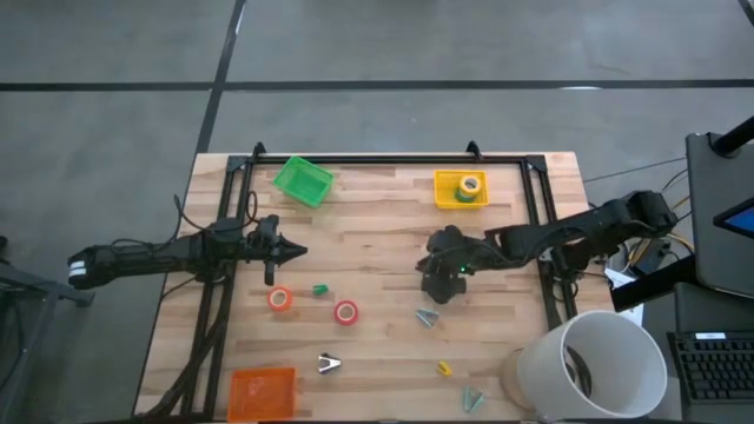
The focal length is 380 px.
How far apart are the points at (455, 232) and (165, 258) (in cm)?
66.1
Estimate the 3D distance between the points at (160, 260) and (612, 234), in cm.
97.5
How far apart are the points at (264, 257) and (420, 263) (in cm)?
37.5
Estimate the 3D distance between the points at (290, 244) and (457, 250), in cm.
42.9
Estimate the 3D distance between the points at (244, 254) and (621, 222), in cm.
78.2
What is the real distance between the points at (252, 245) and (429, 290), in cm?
42.3
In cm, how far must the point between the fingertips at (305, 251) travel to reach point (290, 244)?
4.3
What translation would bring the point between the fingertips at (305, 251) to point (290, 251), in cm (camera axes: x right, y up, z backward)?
-3.2, 0.3, 2.9
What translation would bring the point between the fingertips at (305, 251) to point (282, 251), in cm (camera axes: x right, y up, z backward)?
-4.8, 0.5, 4.9
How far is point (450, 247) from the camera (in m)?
0.74
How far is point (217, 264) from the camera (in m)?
0.92
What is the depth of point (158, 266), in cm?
87.7
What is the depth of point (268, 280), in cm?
86.5
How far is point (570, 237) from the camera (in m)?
0.69
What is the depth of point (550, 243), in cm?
70.6
